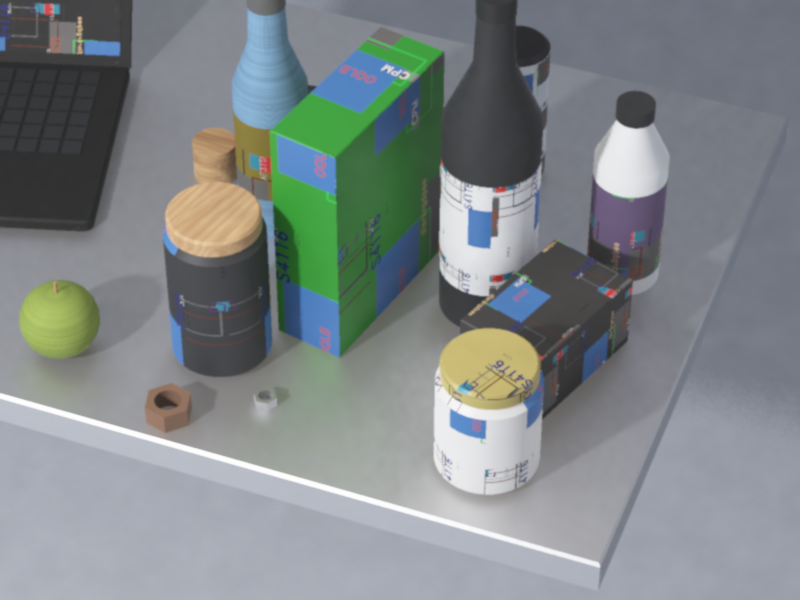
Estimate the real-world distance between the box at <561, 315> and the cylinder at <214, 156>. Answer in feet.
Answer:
roughly 1.2 ft
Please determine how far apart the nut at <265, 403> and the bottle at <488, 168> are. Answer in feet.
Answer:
approx 0.8 ft
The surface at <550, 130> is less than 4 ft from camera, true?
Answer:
no
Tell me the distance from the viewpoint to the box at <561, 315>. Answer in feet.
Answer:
Around 6.2 ft.
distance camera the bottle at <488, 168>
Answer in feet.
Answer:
It's 6.1 ft away.
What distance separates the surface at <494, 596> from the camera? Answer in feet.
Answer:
It's about 8.8 ft away.
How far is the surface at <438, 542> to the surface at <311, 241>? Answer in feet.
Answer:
I'd say 0.8 ft.
